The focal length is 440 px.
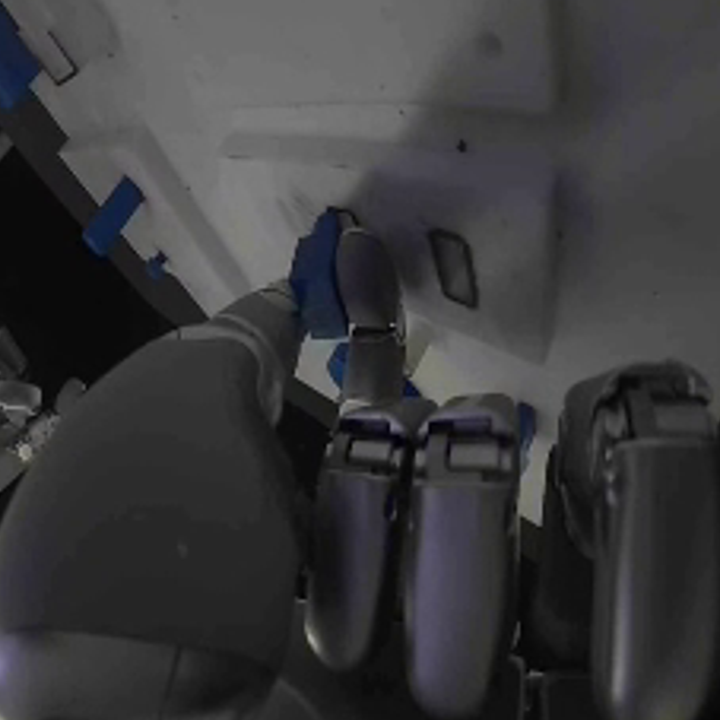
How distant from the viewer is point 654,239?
0.08m

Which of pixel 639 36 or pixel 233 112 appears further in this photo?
pixel 233 112

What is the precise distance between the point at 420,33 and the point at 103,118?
19.4 centimetres

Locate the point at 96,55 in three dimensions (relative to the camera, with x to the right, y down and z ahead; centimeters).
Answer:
(-9.3, -9.0, 12.1)

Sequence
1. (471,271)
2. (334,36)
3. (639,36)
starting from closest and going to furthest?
(639,36)
(334,36)
(471,271)

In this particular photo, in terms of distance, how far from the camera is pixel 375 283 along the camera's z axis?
0.12 m

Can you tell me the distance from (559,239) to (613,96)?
0.03 m

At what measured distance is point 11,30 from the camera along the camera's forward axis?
14.5 cm

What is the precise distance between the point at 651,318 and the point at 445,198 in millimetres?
56

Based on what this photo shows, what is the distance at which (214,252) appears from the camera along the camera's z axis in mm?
213

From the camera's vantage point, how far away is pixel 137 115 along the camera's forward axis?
0.16m

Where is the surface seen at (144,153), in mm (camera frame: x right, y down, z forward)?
(-98, -77, 171)

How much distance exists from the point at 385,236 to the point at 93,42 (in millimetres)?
120

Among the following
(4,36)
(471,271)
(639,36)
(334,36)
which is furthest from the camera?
(4,36)

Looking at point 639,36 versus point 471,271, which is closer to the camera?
point 639,36

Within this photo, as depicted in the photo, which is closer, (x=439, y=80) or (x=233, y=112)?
(x=439, y=80)

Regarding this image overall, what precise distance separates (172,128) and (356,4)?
11.8cm

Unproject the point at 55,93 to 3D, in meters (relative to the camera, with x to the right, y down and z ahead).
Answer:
(-0.180, -0.132, 0.196)

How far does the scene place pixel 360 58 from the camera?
0.08 m

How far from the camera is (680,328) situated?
87mm

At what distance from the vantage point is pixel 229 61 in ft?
0.32

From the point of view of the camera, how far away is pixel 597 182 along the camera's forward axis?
0.254ft

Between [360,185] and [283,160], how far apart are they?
0.03m
